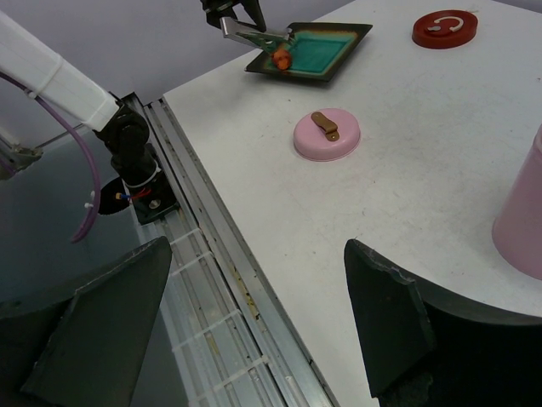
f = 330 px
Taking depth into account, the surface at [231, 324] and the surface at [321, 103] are 42.3 centimetres apart.
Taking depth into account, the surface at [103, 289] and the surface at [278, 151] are 49.5 centimetres apart.
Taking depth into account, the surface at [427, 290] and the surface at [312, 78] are 61.0 centimetres apart.
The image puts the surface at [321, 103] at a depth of 62.1 centimetres.
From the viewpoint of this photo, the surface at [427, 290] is 8.8 centimetres away.
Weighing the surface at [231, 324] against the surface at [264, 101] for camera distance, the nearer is the surface at [231, 324].
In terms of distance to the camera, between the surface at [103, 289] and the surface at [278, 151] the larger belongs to the surface at [278, 151].
